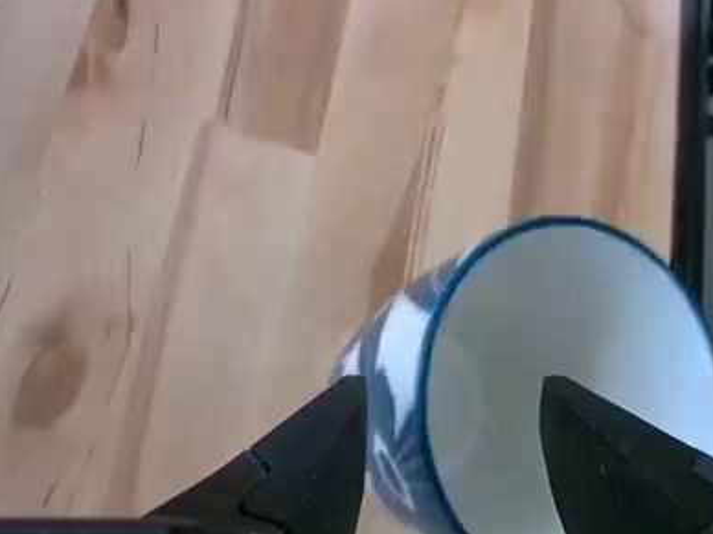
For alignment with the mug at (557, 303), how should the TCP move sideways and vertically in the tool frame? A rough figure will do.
3 centimetres right; 0 centimetres up.
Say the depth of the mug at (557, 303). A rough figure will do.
Roughly 15 centimetres.
